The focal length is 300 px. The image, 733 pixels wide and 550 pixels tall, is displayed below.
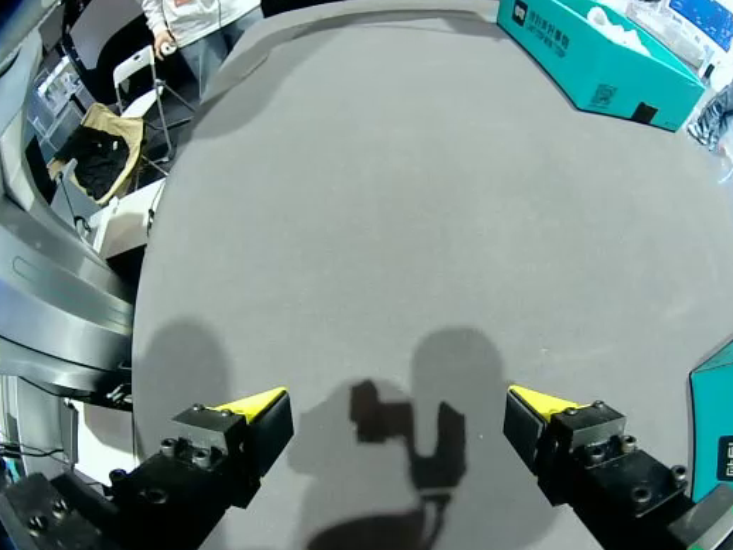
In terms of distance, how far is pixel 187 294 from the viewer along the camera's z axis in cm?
27.5

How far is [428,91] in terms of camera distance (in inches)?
13.87

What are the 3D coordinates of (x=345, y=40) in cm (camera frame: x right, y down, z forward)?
(-5.4, -45.5, 45.2)

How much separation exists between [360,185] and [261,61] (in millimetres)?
428

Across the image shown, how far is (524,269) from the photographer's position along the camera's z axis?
241 mm

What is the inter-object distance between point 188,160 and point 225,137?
64 millimetres

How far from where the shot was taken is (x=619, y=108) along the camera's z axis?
0.291 metres

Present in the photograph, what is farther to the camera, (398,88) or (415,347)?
(398,88)

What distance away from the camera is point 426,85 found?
358mm

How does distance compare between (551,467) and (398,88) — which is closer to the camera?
(551,467)

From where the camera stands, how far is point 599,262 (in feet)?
0.764

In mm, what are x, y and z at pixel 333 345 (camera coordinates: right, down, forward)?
(-28, 57, 238)

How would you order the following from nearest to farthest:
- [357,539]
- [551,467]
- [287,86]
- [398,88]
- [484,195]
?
[551,467] < [357,539] < [484,195] < [398,88] < [287,86]

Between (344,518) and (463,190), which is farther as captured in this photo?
(463,190)

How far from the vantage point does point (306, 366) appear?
0.767ft

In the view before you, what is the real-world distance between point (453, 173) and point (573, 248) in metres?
0.145

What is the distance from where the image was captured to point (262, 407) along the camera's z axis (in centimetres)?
9.0

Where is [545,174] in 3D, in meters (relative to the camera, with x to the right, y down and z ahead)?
(0.196, -0.115, 0.279)

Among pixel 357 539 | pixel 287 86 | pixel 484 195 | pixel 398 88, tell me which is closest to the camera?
pixel 357 539

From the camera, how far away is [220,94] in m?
0.428

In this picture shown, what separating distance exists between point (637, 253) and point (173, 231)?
54.1cm

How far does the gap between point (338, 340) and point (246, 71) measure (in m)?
0.540
